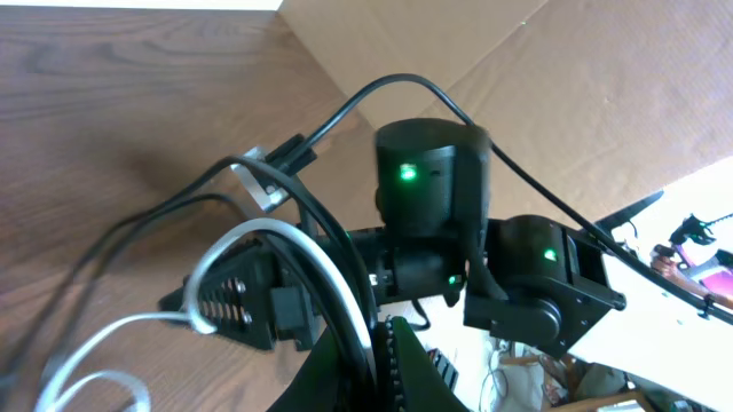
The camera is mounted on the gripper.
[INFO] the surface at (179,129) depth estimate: 52.7 cm.
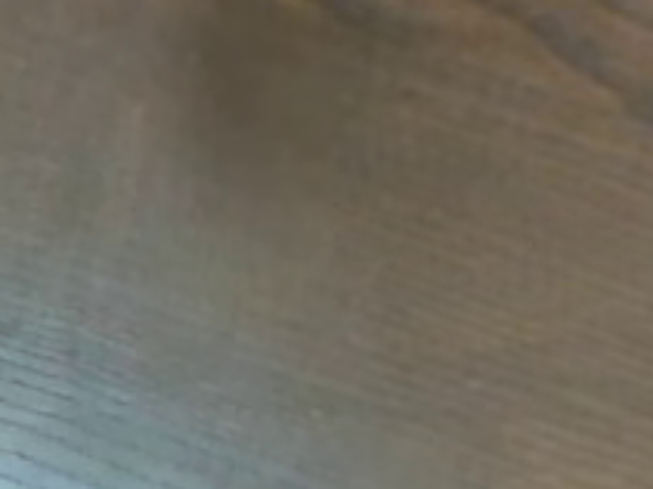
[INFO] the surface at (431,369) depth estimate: 29.1 cm.
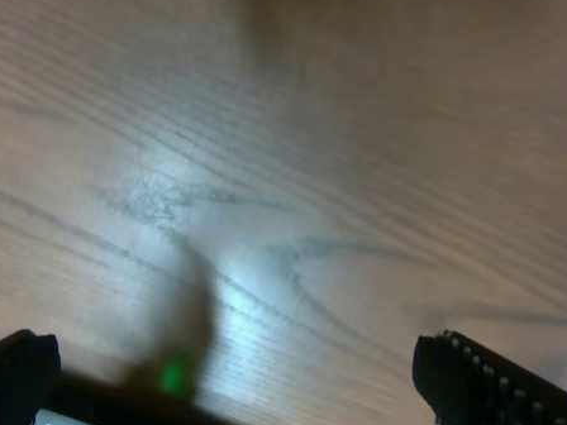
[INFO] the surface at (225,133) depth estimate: 23.8 cm.
